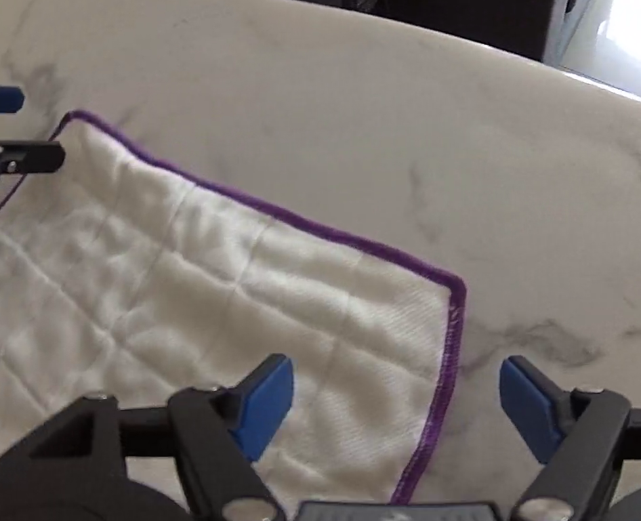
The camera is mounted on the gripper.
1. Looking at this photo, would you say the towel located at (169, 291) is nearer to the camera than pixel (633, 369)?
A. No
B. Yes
A
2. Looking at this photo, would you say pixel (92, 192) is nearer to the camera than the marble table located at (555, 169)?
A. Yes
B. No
B
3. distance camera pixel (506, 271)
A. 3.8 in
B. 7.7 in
B
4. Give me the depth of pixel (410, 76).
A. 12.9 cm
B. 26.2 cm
B
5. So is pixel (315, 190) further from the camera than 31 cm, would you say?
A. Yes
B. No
B
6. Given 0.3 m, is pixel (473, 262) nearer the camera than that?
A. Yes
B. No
A
